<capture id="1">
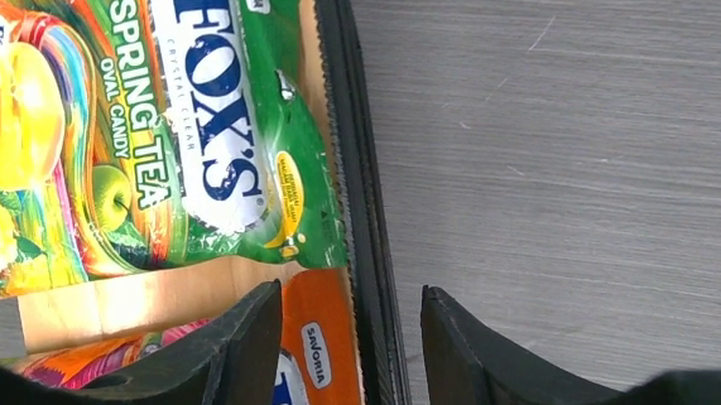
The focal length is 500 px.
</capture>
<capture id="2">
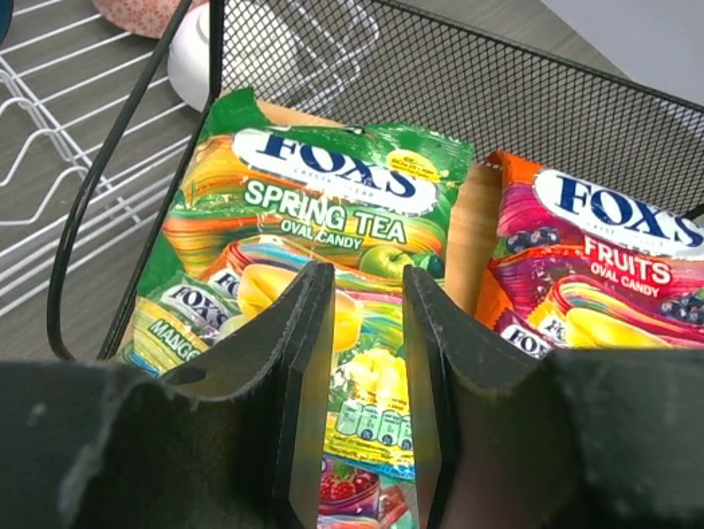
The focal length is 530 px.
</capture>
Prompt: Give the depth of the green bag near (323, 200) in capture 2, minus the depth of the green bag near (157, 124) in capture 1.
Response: 6.1 cm.

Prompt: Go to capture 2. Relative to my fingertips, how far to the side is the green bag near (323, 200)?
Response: Left by 2.0 cm.

